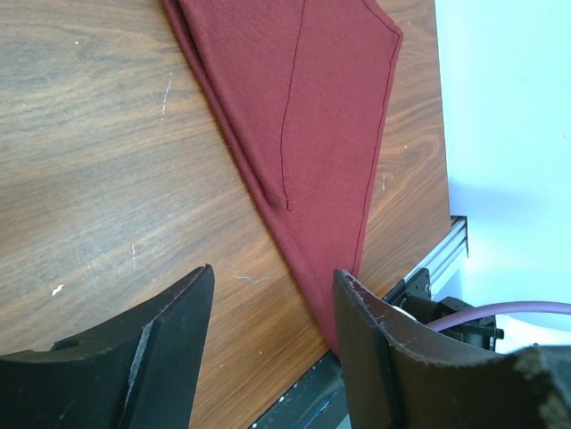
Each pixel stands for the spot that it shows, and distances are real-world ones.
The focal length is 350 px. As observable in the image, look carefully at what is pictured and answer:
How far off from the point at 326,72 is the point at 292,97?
68 millimetres

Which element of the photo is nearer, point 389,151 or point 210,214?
point 210,214

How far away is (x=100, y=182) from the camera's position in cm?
24.9

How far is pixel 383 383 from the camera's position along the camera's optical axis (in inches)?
2.85

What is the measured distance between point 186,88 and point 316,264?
241 mm

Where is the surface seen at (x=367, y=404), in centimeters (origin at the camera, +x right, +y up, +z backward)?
(1.9, -4.7, -8.7)

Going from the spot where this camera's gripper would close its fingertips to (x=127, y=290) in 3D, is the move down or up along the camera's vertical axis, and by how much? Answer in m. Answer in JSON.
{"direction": "down", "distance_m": 0.033}

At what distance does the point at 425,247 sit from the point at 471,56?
0.355 meters

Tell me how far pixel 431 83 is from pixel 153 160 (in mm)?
510

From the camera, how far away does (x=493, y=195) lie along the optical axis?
2.255ft

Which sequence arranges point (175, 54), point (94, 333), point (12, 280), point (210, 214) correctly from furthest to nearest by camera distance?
point (210, 214), point (175, 54), point (12, 280), point (94, 333)

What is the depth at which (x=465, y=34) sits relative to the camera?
618mm

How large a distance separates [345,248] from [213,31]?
29.2 centimetres

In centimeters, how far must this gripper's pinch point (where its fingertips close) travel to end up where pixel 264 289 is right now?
22.8

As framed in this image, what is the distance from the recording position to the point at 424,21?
55.8 centimetres

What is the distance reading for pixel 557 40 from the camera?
0.539 meters

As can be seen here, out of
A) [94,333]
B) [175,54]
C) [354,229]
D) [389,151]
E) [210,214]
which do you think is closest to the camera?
[94,333]

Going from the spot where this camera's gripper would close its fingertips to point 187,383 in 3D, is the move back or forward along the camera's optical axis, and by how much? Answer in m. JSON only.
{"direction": "back", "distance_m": 0.038}

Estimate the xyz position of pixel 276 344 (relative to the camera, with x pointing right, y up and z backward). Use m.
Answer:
(-0.017, -0.142, -0.389)

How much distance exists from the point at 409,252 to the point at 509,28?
0.408m

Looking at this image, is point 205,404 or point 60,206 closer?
point 60,206

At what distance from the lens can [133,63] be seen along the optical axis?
0.845 ft

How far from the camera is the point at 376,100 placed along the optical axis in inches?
18.84

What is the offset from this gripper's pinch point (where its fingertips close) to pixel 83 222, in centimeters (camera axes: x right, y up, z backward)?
(-13.9, 2.0, -9.6)

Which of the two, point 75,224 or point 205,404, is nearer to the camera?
point 75,224

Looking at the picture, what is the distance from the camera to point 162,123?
10.93 inches

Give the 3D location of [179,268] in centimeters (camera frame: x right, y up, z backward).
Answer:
(-9.6, -4.4, -29.9)
